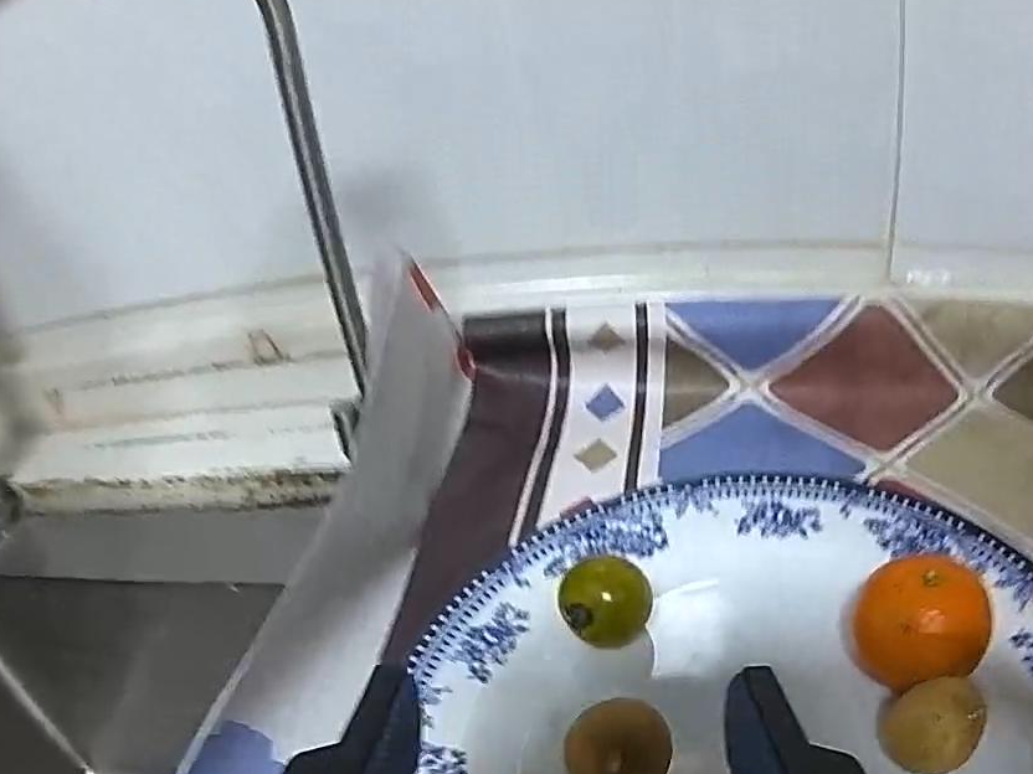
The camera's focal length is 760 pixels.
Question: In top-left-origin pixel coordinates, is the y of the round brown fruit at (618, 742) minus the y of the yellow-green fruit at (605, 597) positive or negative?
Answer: positive

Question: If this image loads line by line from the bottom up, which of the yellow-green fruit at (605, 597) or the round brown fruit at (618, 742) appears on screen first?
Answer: the round brown fruit

